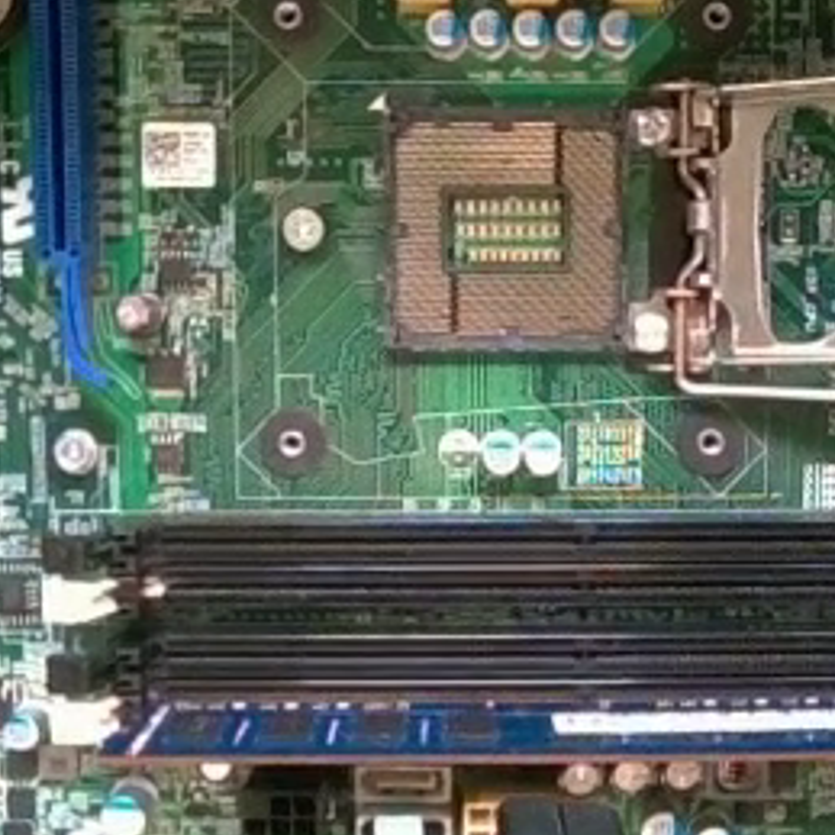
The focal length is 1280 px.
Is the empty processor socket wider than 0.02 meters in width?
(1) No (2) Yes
2
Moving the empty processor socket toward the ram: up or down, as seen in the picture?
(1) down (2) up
1
